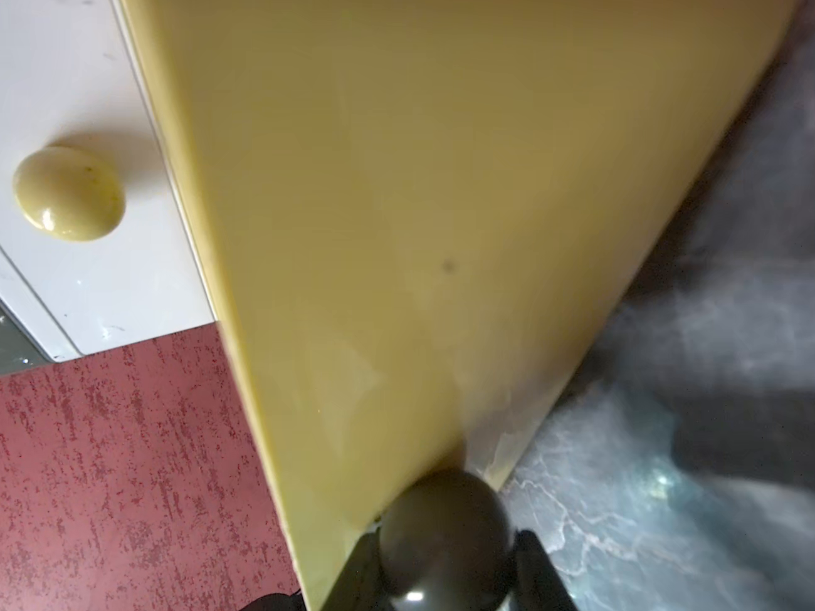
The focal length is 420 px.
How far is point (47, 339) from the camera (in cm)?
18.8
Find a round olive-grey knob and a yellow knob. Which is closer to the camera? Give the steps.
Round olive-grey knob: at (446, 535), depth ≈ 8.0 cm
Yellow knob: at (70, 198), depth ≈ 13.0 cm
Depths: 8.0 < 13.0
Answer: round olive-grey knob
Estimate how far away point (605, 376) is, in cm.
9.7
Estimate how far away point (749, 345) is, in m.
0.068
